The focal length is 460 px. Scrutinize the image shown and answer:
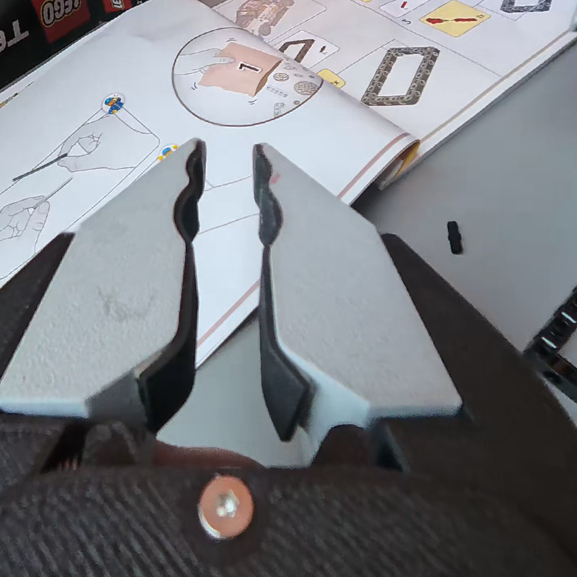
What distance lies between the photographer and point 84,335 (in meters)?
0.073

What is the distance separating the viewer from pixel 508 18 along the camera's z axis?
0.309 metres

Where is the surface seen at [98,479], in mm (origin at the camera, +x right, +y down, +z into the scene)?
(-22, 21, 56)

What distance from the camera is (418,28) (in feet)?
0.979

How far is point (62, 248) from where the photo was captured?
86mm

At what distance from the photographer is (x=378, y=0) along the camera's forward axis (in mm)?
312

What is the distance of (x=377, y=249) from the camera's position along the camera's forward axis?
0.307 ft

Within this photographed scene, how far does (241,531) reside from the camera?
55 millimetres

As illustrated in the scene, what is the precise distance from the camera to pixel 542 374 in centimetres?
20.6

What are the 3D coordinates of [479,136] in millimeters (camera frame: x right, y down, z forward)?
(108, -89, 263)

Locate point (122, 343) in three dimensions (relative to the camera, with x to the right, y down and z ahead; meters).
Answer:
(-0.027, 0.008, 0.073)

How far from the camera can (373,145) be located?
0.212 metres
